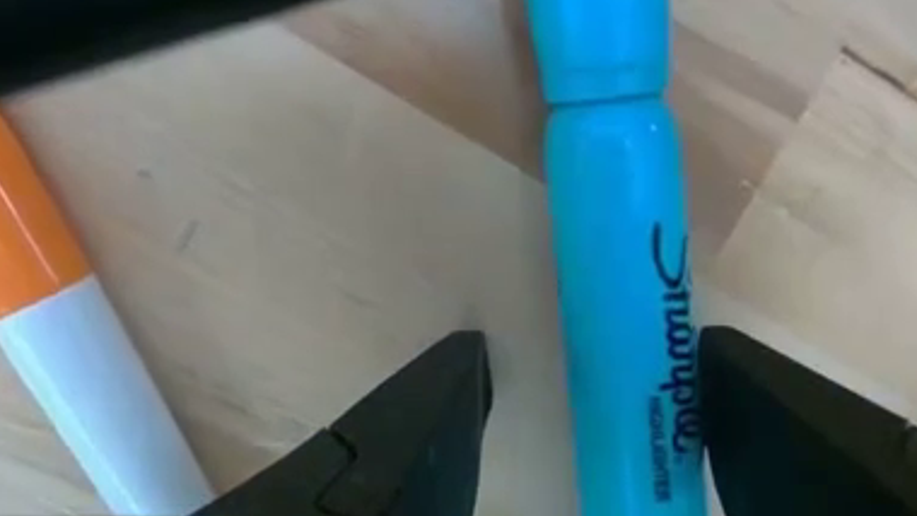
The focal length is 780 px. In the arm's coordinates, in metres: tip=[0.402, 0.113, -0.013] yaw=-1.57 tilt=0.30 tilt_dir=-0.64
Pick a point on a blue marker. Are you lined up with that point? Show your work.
Blue marker: at (621, 295)
Going straight down, the gripper lands at: (596, 367)
Offset right in the image ≈ -0.001 m
Offset up in the image ≈ 0.013 m
Image right, in the arm's axes = (cos(yaw), sin(yaw)) = (cos(-1.57), sin(-1.57)) = (0.001, -1.000)
Image up, in the arm's axes = (-sin(yaw), cos(yaw)) = (1.000, 0.001)
Move = offset right × image right + offset up × image up = -0.001 × (0.001, -1.000) + 0.013 × (1.000, 0.001) = (0.013, 0.001) m
Goal = tip + move = (0.402, 0.113) + (0.013, 0.001) = (0.415, 0.114) m
Length of the move = √(0.013² + 0.001²) = 0.013 m
Lined up (within 0.02 m)? 0.013 < 0.02, so yes
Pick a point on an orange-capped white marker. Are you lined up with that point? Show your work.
Orange-capped white marker: at (34, 312)
Going straight down, the gripper lands at: (596, 367)
Offset right in the image ≈ -0.070 m
Offset up in the image ≈ 0.011 m
Image right, in the arm's axes = (cos(yaw), sin(yaw)) = (cos(-1.57), sin(-1.57)) = (0.001, -1.000)
Image up, in the arm's axes = (-sin(yaw), cos(yaw)) = (1.000, 0.001)
Move = offset right × image right + offset up × image up = -0.070 × (0.001, -1.000) + 0.011 × (1.000, 0.001) = (0.011, 0.070) m
Goal = tip + move = (0.402, 0.113) + (0.011, 0.070) = (0.413, 0.183) m
Length of the move = √(0.011² + 0.070²) = 0.071 m
Lined up (within 0.02 m)? 0.071 ≥ 0.02, so no
